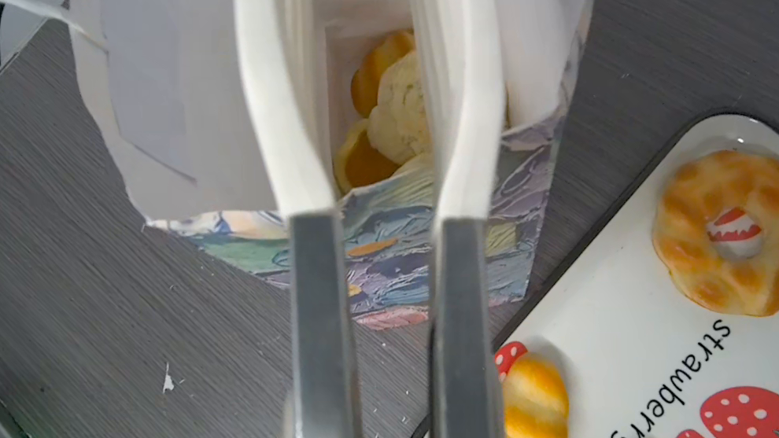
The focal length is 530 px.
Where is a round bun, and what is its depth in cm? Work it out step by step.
Position in the image: (740, 239)
Opposite edges: (726, 313), (756, 155)
Size in pixels = √((756 - 726)² + (313 - 155)²) = 161 px
Real size ≈ 10.3 cm
Depth = focal length · real size / size in pixels = 530 · 10.3 / 161 = 33.9 cm
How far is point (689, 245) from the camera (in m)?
0.350
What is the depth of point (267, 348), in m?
0.398
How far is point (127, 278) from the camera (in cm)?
42.7
